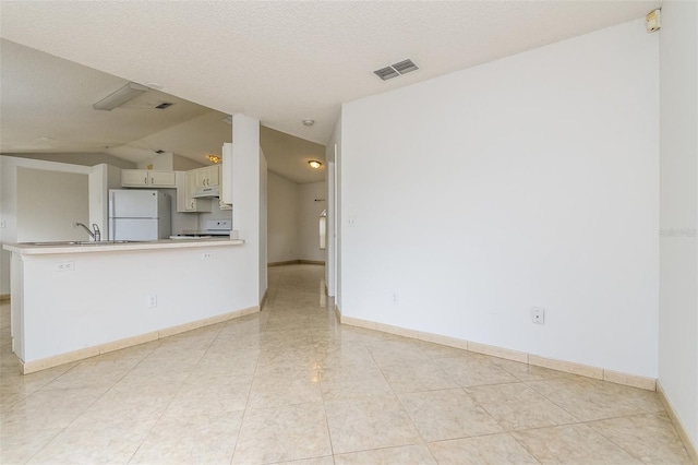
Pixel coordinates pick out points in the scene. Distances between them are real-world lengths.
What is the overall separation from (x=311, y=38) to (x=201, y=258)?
2.42 meters

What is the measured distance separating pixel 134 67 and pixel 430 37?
2.32 meters

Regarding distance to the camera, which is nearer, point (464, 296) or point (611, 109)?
point (611, 109)

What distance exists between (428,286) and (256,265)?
2183 millimetres

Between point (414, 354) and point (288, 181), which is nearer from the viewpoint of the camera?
point (414, 354)

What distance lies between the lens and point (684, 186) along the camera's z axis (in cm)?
154

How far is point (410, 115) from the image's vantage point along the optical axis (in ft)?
9.65

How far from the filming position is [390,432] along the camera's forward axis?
5.01 ft

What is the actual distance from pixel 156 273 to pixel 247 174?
1.51m

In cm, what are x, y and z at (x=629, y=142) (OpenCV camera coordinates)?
(182, -58, 199)

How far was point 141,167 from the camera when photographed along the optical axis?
7.70 metres

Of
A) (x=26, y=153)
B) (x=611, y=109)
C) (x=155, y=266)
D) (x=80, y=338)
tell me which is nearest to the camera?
(x=611, y=109)

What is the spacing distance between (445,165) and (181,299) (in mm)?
2909

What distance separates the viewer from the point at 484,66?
253 centimetres

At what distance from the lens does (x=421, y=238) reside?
9.47 feet

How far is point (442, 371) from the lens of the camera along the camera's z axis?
2.23 meters

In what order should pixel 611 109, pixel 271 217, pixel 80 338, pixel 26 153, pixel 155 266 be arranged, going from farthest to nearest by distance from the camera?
1. pixel 271 217
2. pixel 26 153
3. pixel 155 266
4. pixel 80 338
5. pixel 611 109

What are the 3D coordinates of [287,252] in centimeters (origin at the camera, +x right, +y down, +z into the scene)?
(-178, 58, 888)

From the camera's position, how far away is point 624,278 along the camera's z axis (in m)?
2.02

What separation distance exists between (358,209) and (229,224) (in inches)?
144

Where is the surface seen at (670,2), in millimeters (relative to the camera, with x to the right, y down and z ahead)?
(1780, -1272, 1700)

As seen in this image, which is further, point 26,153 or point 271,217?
point 271,217

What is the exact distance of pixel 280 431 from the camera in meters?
1.54
